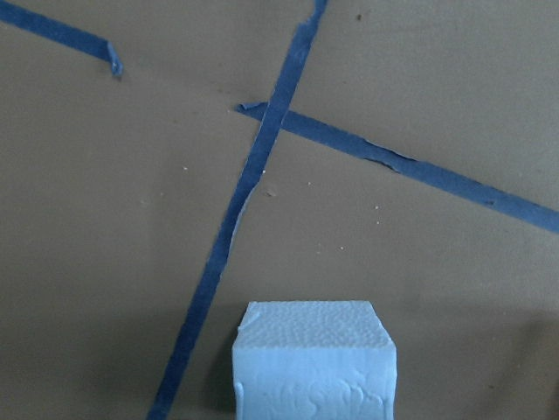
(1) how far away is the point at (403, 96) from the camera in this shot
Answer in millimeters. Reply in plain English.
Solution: Roughly 194 millimetres.
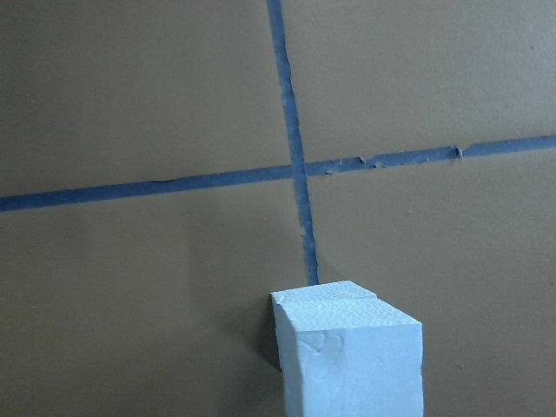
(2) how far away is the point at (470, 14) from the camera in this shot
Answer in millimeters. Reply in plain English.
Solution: Roughly 315 millimetres.
